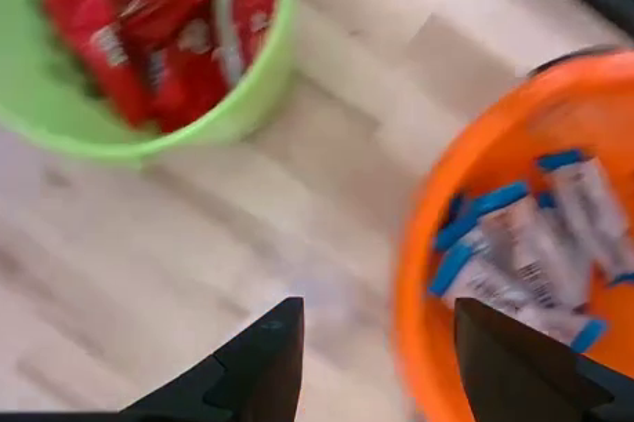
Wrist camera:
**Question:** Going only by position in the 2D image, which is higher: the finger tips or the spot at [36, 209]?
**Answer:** The spot at [36, 209] is higher in the 2D image.

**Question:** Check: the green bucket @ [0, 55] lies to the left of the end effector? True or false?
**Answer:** True

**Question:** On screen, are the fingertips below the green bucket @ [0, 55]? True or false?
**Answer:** True.

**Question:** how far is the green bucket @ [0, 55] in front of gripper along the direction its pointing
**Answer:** That'd be 11.4 centimeters.

